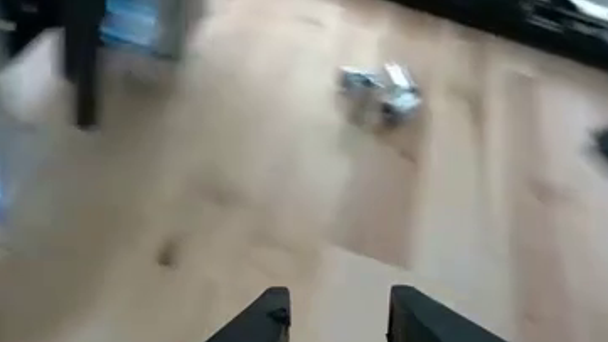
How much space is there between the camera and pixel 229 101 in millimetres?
352

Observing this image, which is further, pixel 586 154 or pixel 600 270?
pixel 586 154

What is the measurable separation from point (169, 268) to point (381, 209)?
0.124 m

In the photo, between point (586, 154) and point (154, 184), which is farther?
point (586, 154)

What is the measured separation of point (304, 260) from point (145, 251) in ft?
0.247

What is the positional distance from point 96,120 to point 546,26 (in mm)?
412

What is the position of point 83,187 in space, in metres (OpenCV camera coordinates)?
(-0.110, 0.009, 0.270)

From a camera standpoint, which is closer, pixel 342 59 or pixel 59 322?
pixel 59 322

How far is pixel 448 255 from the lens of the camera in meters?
0.291

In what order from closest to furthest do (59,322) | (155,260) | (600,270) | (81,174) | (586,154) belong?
(59,322) → (155,260) → (81,174) → (600,270) → (586,154)

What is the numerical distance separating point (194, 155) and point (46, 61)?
0.119 meters

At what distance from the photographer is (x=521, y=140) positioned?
39.3cm

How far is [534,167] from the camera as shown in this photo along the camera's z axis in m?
0.373

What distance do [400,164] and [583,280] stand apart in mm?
123

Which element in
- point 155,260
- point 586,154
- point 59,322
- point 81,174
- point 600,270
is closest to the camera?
point 59,322

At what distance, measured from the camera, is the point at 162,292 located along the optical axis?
0.235m

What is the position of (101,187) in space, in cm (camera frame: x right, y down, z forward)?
(-10.1, 0.9, 27.3)

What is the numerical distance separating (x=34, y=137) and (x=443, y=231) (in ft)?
0.747

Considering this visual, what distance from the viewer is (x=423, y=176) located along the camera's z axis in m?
0.338

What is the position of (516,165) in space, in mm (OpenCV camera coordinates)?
(142, -3, 368)

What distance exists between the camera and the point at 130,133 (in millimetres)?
308

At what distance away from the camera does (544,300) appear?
0.923 ft

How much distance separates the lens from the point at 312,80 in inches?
15.45
